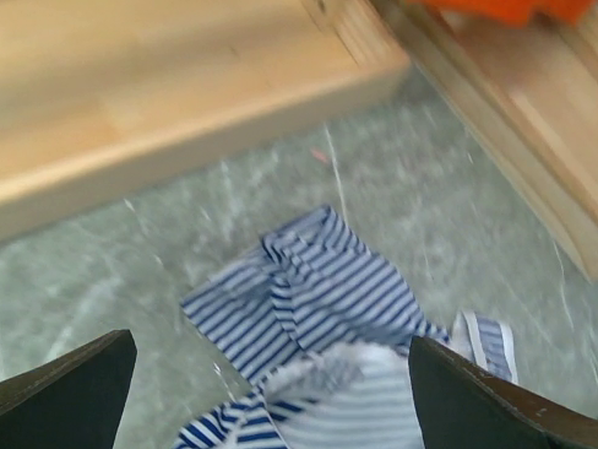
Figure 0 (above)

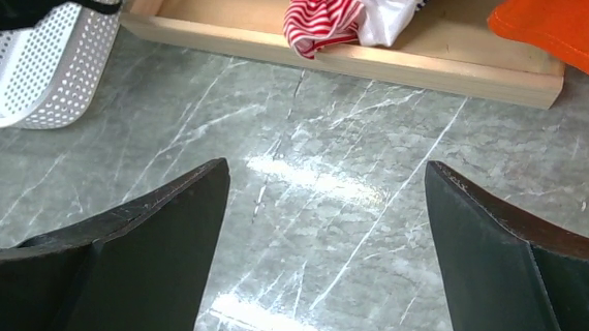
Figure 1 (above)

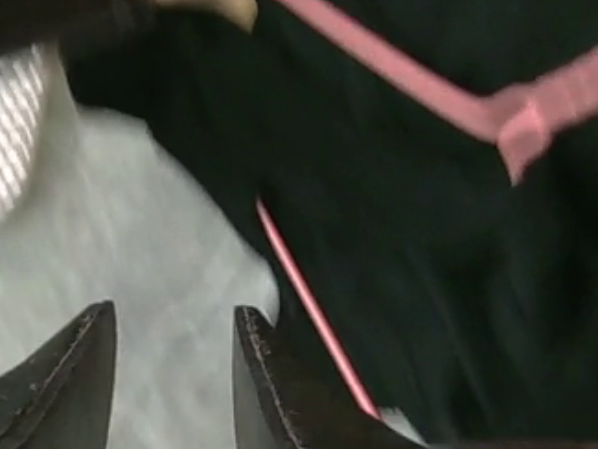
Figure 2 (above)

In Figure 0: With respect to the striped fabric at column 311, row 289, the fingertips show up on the left side of the frame.
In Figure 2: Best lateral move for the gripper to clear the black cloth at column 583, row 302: left.
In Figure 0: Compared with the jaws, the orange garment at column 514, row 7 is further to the right in the image.
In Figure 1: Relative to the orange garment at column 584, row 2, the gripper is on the left.
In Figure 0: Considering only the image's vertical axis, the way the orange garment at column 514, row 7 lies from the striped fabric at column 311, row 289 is up.
